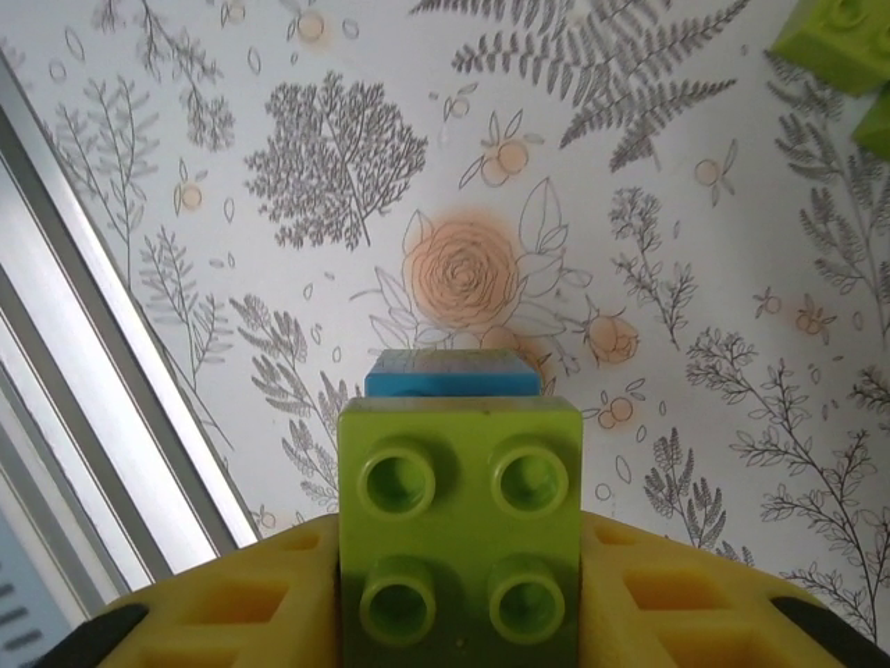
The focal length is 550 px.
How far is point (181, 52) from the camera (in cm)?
18.6
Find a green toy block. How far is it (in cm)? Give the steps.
Location: (462, 487)
Edges: (340, 532), (579, 532)
Size in pixels = 579 − 340 = 239 px
Physical size ≈ 3.2 cm
Depth = focal length × physical size ÷ size in pixels = 550 × 3.2 ÷ 239 = 7.4 cm
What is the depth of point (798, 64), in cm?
17.8
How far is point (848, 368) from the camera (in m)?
0.192
